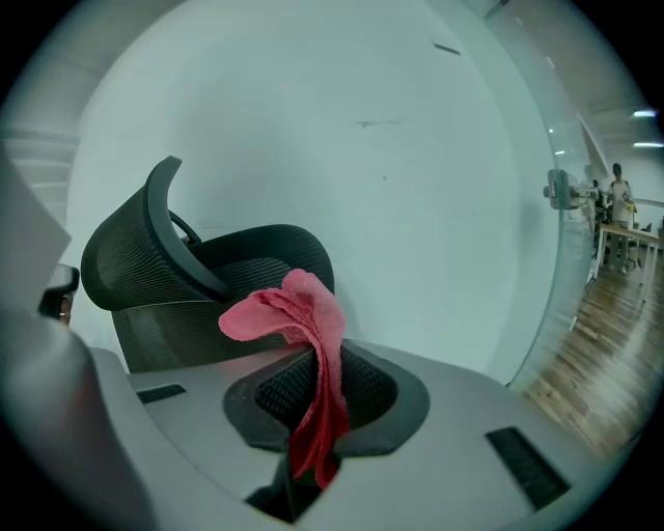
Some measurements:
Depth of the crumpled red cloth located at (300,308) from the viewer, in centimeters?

10.2 centimeters.

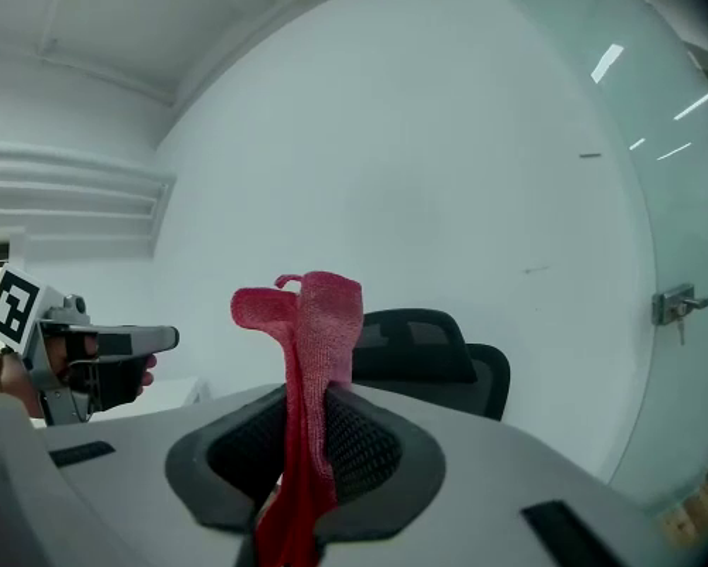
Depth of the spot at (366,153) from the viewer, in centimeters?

61.6 centimeters.

